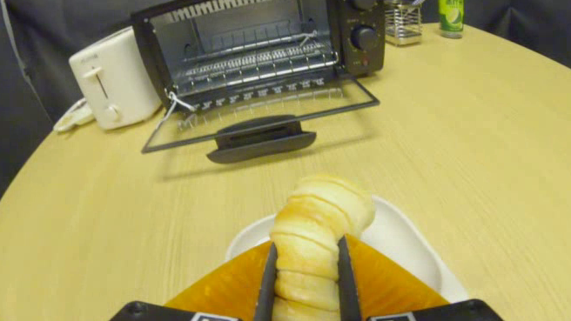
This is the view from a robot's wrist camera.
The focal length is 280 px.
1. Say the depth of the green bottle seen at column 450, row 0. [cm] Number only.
42.7
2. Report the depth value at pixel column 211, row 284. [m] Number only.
0.104
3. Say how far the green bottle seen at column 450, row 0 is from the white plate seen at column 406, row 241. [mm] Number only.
569
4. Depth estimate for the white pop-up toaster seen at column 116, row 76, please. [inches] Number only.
13.6
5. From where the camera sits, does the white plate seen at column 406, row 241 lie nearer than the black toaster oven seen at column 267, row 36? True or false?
True.
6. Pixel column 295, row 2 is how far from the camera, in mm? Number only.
456
